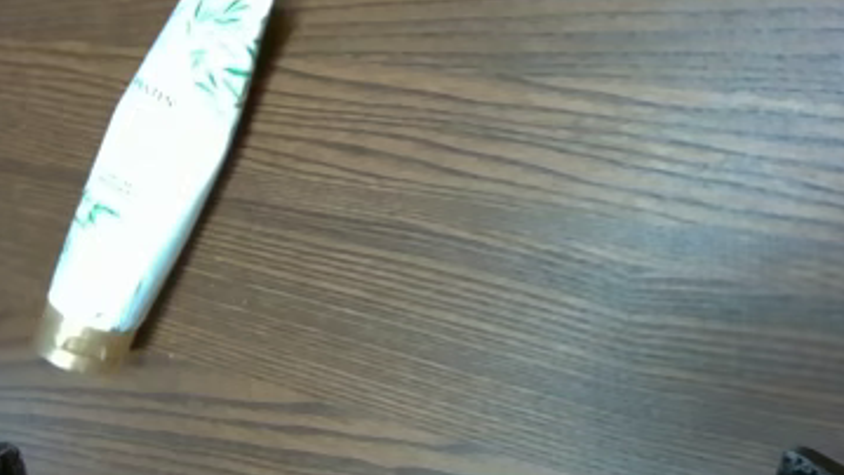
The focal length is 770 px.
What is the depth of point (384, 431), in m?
0.356
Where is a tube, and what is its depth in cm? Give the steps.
Location: (163, 146)
Edge pixels: (100, 153), (205, 195)
Size in pixels = √((205 - 100)² + (195 - 153)²) = 113 px
Real size ≈ 5.9 cm
Depth = focal length × real size / size in pixels = 770 × 5.9 / 113 = 40.2 cm
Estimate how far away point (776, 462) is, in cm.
28.6
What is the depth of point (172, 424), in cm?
40.9
